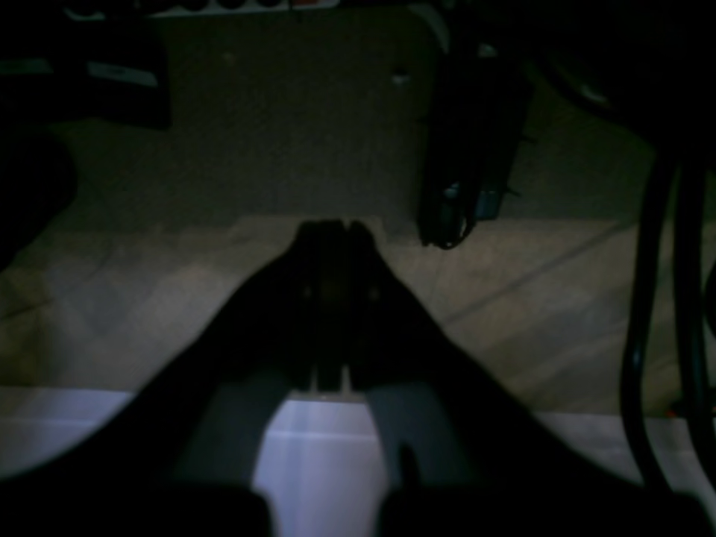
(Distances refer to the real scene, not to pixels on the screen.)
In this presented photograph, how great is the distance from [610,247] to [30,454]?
136.5cm

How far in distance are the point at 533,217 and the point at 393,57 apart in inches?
14.04

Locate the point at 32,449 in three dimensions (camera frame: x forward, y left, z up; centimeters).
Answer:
(93.5, 81.4, -45.3)

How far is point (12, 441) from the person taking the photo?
0.941 metres

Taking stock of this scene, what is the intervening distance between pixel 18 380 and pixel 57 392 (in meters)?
0.139

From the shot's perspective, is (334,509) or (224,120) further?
(334,509)

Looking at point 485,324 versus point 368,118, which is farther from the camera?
point 485,324

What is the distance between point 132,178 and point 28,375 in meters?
0.792

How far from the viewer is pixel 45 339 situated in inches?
36.81

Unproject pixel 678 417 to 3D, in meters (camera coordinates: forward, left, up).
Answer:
(1.099, -0.821, -0.384)

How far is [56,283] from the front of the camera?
0.808 meters

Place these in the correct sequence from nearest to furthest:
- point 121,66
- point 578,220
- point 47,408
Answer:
point 121,66
point 578,220
point 47,408

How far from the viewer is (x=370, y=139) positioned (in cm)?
61.6

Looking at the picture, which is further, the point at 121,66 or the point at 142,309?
the point at 142,309

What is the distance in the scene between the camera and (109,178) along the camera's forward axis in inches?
25.73

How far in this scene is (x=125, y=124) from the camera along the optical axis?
56.5 cm

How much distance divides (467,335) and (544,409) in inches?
15.01

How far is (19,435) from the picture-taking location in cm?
95.0

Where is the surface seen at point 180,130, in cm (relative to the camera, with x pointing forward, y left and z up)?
(60.2, 27.3, 21.2)

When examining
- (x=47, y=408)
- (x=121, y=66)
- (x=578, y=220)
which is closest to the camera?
(x=121, y=66)

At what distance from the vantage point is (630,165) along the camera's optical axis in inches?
25.69

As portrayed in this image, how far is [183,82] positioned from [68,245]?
0.428 metres

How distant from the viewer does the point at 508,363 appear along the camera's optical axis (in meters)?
0.972
